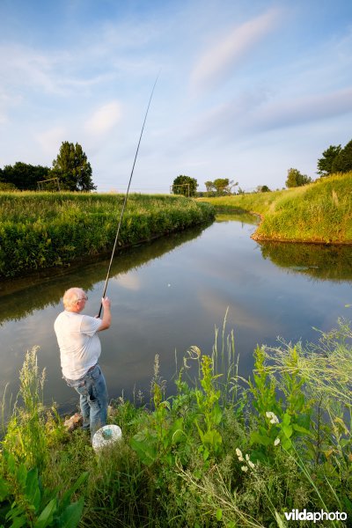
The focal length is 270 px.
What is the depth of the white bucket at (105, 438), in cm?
272.7
